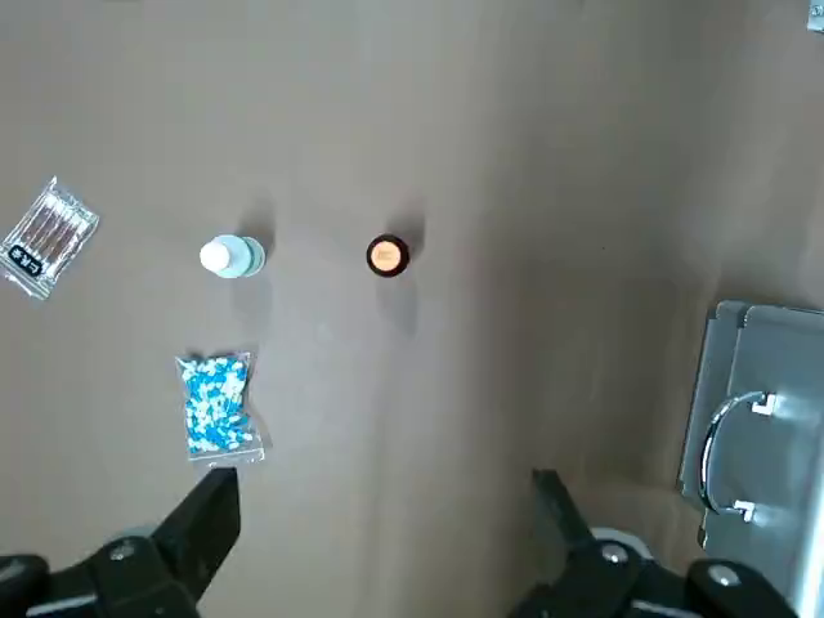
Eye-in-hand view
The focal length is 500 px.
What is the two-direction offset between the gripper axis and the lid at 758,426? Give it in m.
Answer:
You'd move 0.302 meters right and 0.079 meters down.
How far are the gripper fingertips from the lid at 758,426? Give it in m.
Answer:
Looks like 0.412 meters.
